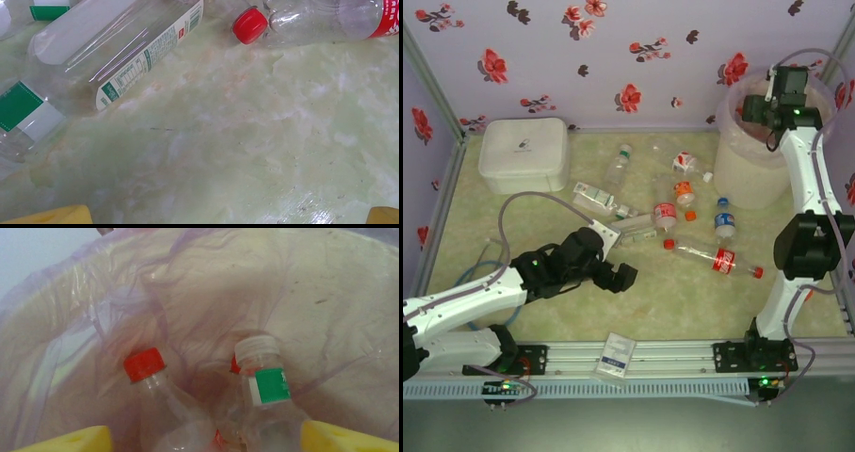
How far off are the gripper fingertips from the long red-labelled bottle at x=344, y=9?
=> 24.0 cm.
